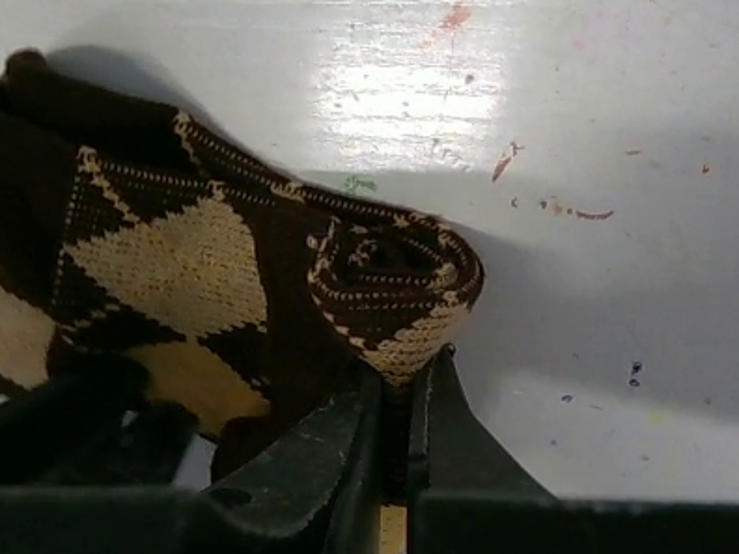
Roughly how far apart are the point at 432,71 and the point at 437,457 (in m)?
0.07

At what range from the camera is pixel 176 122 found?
0.493 ft

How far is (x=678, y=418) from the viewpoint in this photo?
0.15 m

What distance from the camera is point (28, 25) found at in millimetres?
156

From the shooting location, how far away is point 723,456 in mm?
149

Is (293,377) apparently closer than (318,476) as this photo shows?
No

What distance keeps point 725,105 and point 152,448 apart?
0.442 ft

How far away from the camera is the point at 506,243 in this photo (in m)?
0.14

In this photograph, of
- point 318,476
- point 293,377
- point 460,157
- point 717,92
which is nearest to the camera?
point 318,476

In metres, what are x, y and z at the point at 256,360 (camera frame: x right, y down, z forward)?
(-0.025, 0.019, 0.168)

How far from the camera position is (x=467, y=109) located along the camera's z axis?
0.13m

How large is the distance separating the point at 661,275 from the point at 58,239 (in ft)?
0.40

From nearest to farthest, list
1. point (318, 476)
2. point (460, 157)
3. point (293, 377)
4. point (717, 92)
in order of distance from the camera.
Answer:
point (318, 476) → point (717, 92) → point (460, 157) → point (293, 377)

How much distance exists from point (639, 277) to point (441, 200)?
4.1 centimetres

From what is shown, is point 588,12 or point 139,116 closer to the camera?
point 588,12

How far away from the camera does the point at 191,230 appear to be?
0.15 m

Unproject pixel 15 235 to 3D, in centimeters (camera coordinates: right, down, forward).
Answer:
(-7.4, -0.9, 16.1)

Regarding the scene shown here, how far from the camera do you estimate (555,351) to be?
0.494 feet

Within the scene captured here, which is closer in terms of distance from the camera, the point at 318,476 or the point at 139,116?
the point at 318,476

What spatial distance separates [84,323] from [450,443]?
10.9cm

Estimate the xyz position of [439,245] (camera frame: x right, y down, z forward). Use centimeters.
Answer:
(1.4, -0.6, 14.0)

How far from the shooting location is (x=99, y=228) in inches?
6.17
